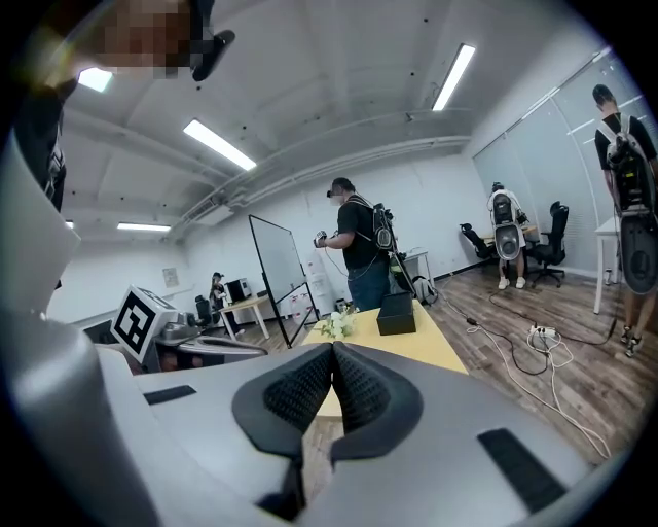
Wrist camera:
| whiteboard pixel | [279, 269] |
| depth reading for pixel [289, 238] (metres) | 2.6 |
